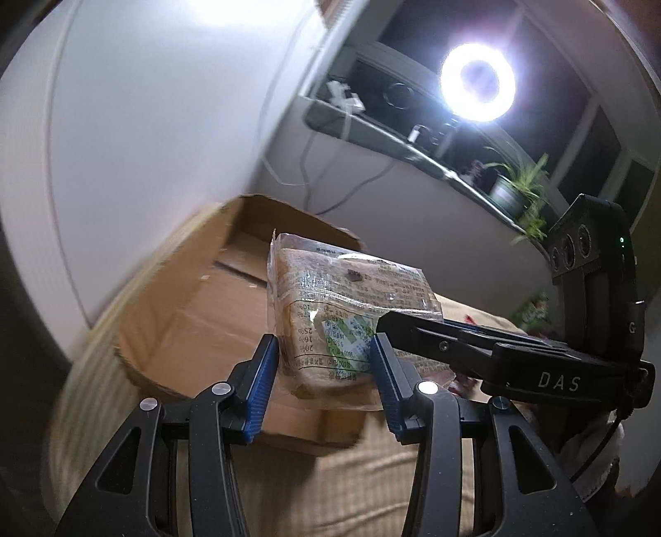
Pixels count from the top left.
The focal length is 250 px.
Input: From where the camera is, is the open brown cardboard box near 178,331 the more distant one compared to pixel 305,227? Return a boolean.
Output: False
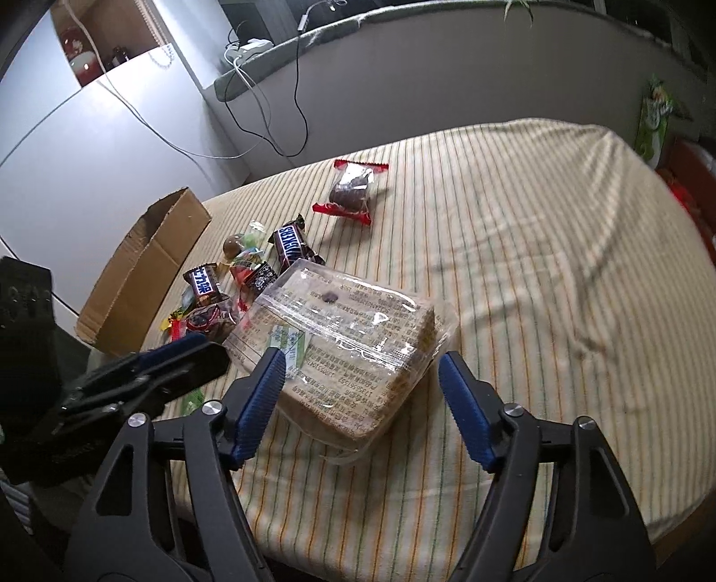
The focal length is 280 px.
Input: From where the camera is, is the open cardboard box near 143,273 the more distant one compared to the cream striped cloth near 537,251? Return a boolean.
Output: True
